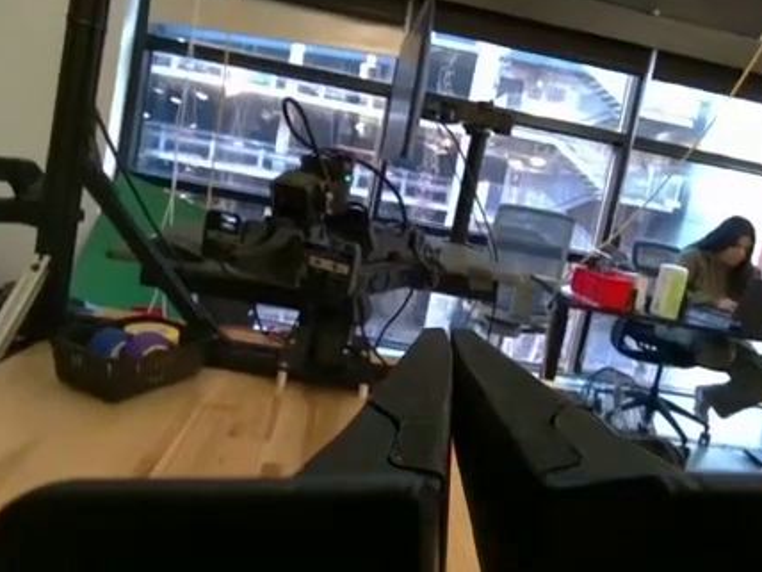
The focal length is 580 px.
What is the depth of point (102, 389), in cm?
59.3
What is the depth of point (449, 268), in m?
1.170
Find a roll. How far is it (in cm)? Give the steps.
Pixel: (672, 278)
Edges: (662, 315), (676, 266)
Span in the image = √((676 − 662)² + (315 − 266)²) = 51 px
True span ≈ 22.0 cm
Depth = focal length × true span / span in the image = 580 × 22.0 / 51 = 250.2 cm
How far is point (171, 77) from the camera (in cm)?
350.6
